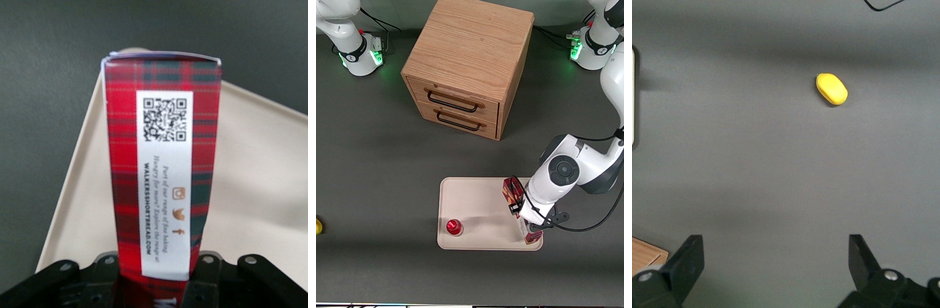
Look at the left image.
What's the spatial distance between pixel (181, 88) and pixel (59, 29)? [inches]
About 8.1 in, straight-line.

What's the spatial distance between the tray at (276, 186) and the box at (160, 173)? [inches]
About 8.5 in, straight-line.

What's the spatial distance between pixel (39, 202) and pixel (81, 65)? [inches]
About 5.3 in, straight-line.

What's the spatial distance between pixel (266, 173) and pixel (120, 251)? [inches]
About 8.1 in, straight-line.

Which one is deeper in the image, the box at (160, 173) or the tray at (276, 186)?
The tray is deeper.

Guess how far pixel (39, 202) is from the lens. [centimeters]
Depth: 24.2 cm.

